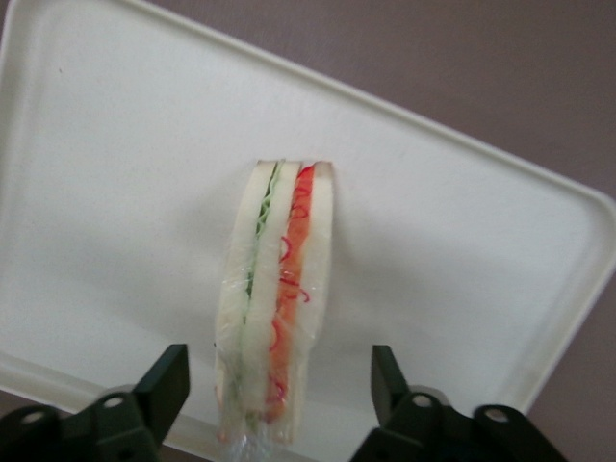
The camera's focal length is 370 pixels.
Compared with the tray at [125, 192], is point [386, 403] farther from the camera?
no

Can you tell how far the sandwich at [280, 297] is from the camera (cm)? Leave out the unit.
16.7

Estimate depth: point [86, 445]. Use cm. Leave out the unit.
9.7

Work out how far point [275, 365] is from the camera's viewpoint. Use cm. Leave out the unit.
15.3

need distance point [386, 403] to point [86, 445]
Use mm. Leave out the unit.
87

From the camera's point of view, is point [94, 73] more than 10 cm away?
yes

